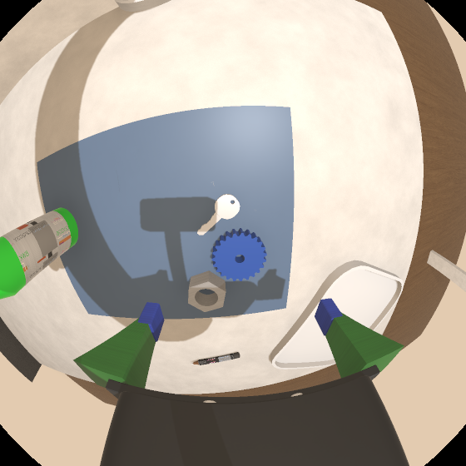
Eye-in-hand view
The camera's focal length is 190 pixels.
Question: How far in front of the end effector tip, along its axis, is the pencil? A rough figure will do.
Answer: Around 8 cm.

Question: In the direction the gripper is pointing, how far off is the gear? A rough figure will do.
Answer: Around 7 cm.

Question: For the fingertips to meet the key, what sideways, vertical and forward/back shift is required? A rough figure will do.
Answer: Left 1 cm; up 5 cm; forward 8 cm.

